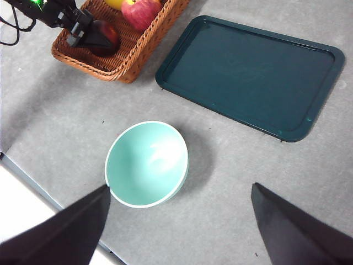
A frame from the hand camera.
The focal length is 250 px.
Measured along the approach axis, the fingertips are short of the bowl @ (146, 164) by 242 millimeters.
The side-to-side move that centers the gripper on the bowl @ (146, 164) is 54 millimeters to the left.
